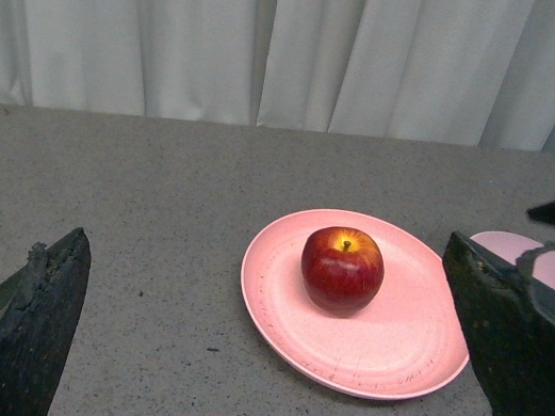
The real width of the apple at (342, 260) is roughly 3 in.
From the viewpoint of this photo, the apple at (342, 260) is 15 in away.
